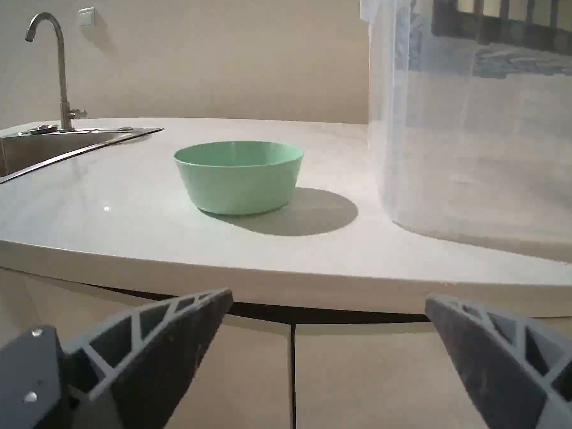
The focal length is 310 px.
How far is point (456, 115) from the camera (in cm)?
20.6
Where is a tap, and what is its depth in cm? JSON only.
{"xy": [67, 115], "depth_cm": 68.6}
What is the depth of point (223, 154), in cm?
32.9
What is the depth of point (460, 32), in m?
0.182
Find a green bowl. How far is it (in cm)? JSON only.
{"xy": [234, 176], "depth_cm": 23.5}
